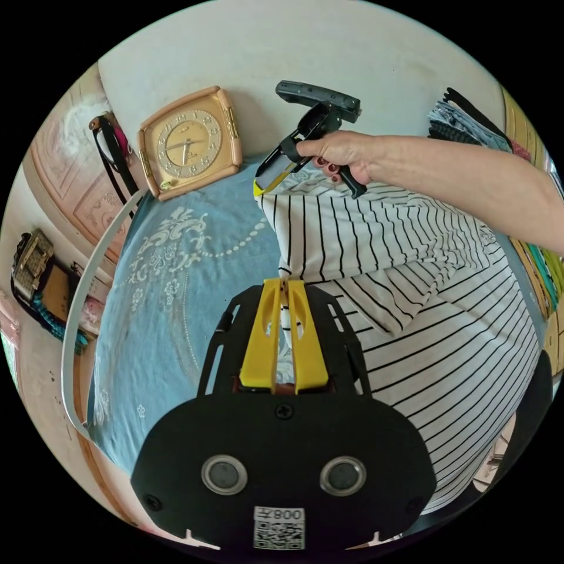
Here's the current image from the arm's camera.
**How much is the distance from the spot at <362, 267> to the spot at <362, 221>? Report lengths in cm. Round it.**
~11cm.

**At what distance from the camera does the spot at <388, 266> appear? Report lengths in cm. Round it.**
~22cm.

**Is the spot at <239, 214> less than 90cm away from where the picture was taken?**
Yes.

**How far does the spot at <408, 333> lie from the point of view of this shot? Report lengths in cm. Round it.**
~18cm.

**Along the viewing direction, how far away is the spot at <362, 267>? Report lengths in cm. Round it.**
~22cm.

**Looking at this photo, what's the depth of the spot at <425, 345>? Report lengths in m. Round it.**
~0.17m.

